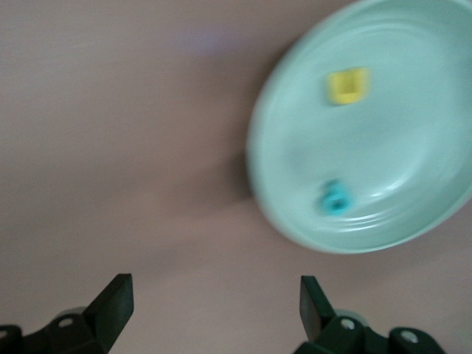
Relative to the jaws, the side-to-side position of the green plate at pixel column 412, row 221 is 17 cm right.
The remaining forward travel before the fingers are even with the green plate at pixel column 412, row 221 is 10 cm.
